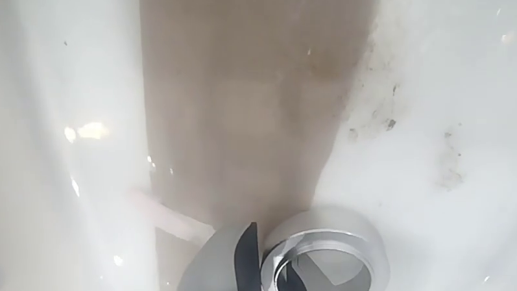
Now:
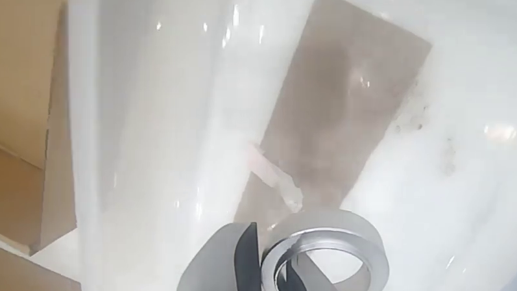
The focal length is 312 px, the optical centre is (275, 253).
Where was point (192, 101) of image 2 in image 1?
[39, 147]
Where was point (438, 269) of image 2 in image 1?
out of view
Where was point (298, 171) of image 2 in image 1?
[219, 215]
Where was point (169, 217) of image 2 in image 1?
[87, 283]
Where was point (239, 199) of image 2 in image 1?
[158, 256]
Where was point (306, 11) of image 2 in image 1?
out of view
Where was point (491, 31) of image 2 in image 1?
out of view
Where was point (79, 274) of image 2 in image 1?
out of view
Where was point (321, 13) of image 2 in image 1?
out of view
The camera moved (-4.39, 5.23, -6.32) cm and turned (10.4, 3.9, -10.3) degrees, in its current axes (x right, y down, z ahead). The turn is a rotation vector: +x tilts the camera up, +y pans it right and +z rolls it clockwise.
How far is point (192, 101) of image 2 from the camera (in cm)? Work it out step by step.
In image 1: (39, 147)
Lens distortion: too large to triangulate
Depth by eye ≈ 18.0 cm
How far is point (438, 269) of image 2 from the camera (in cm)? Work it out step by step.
In image 1: out of view, so can't triangulate
Depth by eye ≈ 20.4 cm
